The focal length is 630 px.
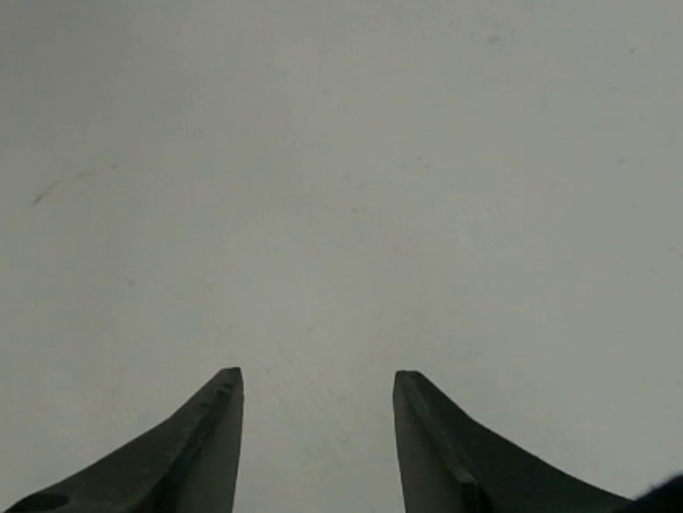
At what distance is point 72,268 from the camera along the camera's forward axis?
0.38 metres

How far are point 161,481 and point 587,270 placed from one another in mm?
340

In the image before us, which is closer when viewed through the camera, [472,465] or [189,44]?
[472,465]

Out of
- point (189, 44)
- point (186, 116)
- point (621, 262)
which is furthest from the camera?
point (189, 44)

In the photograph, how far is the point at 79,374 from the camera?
0.35m

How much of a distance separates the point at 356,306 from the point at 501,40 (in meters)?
0.24

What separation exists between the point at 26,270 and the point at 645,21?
1.528ft

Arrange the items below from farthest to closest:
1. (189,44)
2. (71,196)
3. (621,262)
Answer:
(189,44) > (71,196) > (621,262)

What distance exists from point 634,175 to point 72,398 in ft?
1.20

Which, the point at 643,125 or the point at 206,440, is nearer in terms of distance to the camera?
the point at 206,440

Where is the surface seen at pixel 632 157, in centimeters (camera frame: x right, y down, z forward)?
(18.9, -6.4, 41.5)

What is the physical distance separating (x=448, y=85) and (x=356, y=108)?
0.07 metres

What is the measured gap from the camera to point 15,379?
34.9 cm

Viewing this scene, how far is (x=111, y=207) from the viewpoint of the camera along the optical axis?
1.332 feet

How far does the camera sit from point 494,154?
16.51 inches

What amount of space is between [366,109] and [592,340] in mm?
211

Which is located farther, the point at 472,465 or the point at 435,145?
the point at 435,145

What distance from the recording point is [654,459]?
32.1cm

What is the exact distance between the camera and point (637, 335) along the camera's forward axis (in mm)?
355

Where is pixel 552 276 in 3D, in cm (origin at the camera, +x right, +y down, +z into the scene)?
(12.4, 1.2, 37.4)

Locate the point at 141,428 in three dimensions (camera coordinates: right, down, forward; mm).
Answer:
(-108, 93, 334)

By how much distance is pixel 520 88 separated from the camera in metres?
0.45

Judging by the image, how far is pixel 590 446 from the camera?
325 mm
